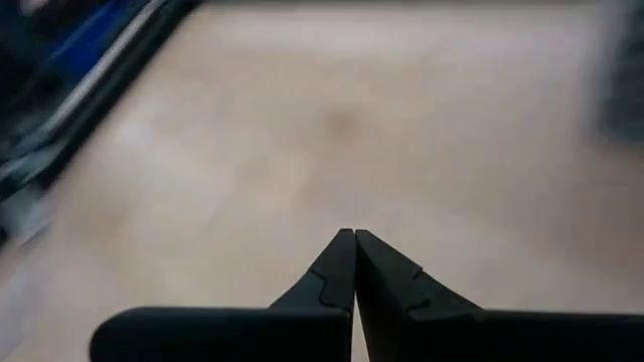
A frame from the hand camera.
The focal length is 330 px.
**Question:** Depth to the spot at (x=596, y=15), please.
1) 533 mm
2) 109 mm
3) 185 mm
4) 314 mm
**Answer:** 3

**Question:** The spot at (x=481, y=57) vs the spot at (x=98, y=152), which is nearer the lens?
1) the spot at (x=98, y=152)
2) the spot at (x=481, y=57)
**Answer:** 2

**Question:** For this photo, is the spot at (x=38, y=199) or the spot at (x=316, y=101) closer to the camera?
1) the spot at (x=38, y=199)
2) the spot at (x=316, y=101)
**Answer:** 2

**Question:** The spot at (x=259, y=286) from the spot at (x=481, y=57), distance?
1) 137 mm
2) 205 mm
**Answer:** 2

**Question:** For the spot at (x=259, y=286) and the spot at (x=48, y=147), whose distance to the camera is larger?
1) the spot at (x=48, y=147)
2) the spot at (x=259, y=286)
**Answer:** 1

